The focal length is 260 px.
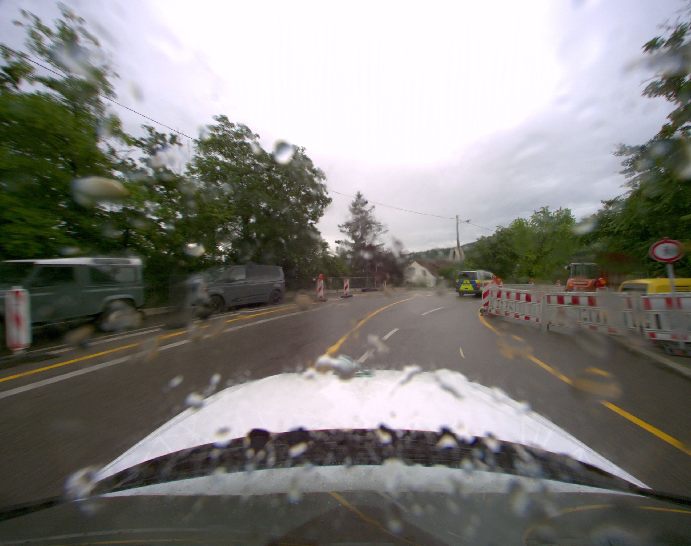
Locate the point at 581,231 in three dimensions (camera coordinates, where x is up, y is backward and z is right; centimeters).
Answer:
(191, -1248, 1114)

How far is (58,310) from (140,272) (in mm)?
1984

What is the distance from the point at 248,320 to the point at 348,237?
29099mm

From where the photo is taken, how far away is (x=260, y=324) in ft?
26.0

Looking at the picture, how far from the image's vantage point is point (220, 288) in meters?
9.97

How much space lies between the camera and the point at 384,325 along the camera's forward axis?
7817 millimetres

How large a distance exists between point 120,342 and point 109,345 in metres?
0.24

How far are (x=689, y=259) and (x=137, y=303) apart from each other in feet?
52.0

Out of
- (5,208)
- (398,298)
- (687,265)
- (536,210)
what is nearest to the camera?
(5,208)

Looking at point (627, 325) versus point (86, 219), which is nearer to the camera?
point (627, 325)

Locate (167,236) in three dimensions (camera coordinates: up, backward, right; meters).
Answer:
(1.71, -12.76, -9.00)

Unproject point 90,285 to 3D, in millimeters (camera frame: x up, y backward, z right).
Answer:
(-351, -6525, -6554)

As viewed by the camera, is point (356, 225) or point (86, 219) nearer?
point (86, 219)

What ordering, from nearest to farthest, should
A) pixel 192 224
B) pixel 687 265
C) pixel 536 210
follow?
pixel 687 265 → pixel 192 224 → pixel 536 210

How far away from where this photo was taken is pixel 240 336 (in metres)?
6.41

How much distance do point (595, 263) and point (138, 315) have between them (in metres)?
22.8

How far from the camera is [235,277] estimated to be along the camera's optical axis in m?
11.8

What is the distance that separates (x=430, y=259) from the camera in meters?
59.6

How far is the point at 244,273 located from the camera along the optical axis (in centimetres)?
1144

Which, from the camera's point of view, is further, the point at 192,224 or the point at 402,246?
the point at 402,246

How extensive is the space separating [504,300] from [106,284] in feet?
40.1

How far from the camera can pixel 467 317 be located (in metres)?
9.39

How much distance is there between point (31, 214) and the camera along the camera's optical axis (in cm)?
704
